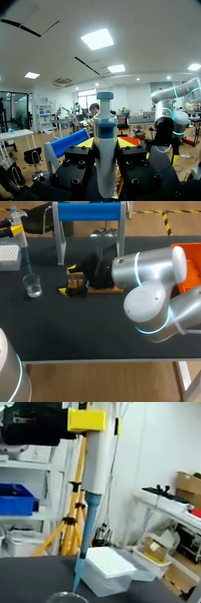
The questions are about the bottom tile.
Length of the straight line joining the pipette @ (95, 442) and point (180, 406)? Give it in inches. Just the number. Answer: 140.5
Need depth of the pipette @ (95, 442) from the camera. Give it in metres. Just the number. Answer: 0.239
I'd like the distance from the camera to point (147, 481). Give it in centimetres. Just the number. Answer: 306.0
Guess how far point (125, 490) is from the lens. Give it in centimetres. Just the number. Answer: 287.2
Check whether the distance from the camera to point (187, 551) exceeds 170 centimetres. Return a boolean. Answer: True
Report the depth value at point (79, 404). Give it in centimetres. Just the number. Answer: 174.1
